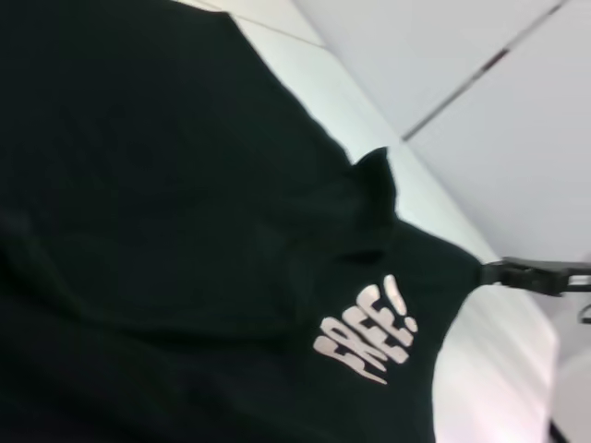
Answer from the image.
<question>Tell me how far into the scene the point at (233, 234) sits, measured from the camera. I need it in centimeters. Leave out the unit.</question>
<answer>36.0</answer>
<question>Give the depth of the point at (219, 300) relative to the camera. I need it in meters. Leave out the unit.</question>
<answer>0.311</answer>
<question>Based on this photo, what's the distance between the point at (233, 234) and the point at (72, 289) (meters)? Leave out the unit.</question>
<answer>0.130</answer>
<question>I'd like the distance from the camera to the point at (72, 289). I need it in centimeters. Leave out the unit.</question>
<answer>24.6</answer>
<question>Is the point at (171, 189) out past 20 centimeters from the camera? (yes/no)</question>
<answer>yes</answer>
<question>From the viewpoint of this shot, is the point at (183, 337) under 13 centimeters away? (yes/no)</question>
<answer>no</answer>
